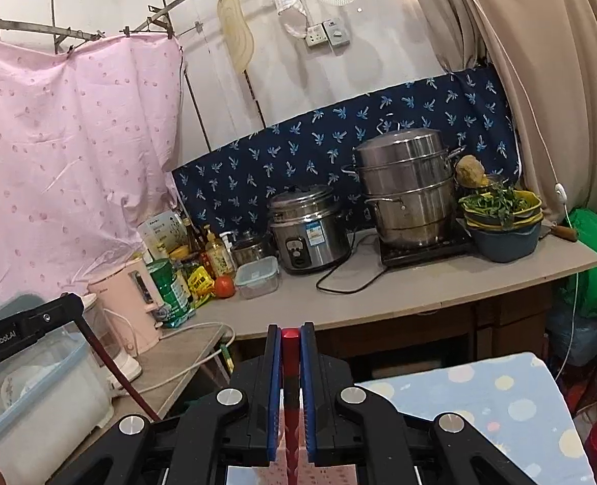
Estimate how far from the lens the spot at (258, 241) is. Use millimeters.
The spot at (258, 241) sits about 1241 mm away.
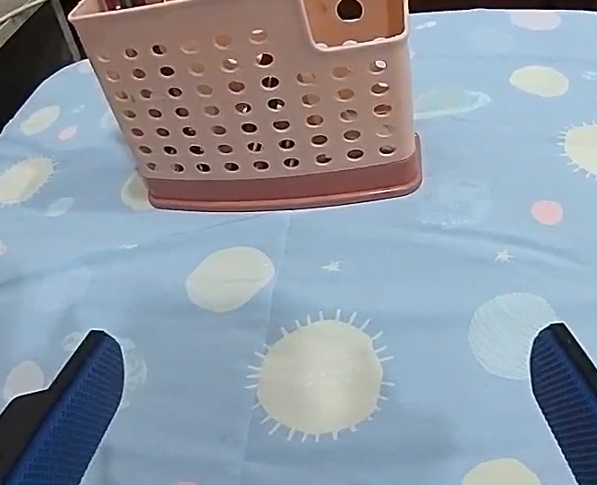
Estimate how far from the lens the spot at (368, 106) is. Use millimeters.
The spot at (368, 106) sits about 295 mm away.
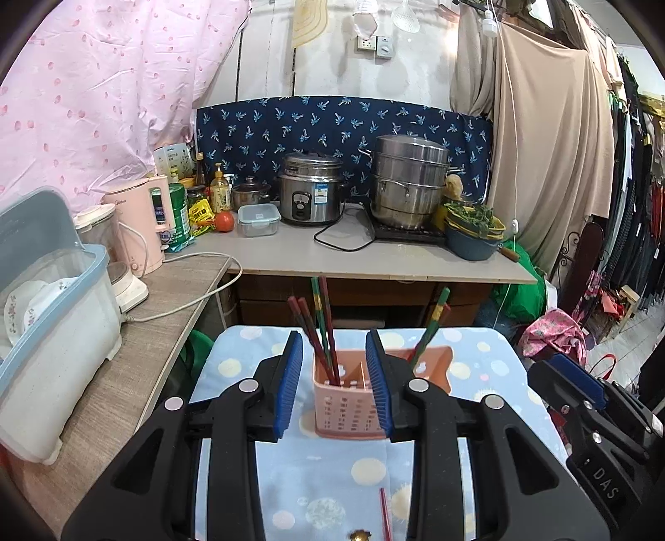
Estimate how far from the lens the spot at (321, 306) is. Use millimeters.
The spot at (321, 306) sits about 301 mm away.
